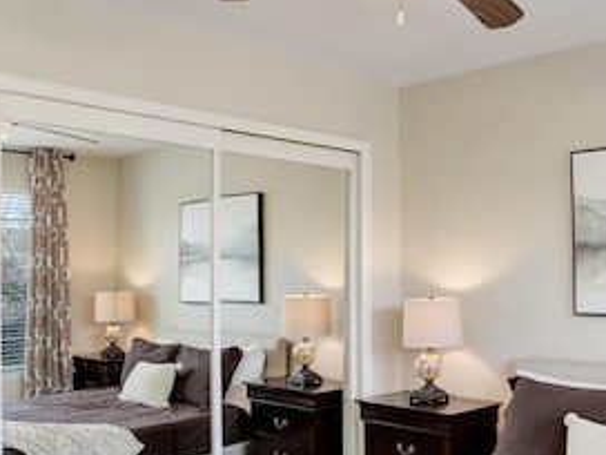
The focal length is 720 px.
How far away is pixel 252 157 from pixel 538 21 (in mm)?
1562

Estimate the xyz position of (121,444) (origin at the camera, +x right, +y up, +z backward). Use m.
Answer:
(-0.79, -0.99, -3.42)

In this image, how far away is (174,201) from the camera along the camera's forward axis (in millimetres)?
3627

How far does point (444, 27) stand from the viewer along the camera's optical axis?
133 inches

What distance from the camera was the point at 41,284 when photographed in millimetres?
3257

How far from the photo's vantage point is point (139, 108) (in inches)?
134

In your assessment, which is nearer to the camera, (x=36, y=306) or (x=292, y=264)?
(x=36, y=306)

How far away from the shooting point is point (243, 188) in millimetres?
3822

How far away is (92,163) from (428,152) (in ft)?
6.06

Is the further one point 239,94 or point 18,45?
point 239,94

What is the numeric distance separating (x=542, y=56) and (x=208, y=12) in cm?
165

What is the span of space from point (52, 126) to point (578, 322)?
8.20 ft

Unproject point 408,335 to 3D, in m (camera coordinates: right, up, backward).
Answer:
(0.56, -0.57, -3.76)

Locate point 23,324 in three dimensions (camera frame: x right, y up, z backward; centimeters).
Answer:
(-108, -40, -318)

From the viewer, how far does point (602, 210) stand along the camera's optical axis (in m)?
3.32

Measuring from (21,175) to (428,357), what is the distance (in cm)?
207

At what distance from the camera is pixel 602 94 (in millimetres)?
3383

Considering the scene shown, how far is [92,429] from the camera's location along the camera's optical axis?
3369 mm

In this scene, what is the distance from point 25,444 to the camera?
123 inches

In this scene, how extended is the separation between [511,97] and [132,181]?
1.95m

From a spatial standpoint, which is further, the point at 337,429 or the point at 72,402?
the point at 337,429
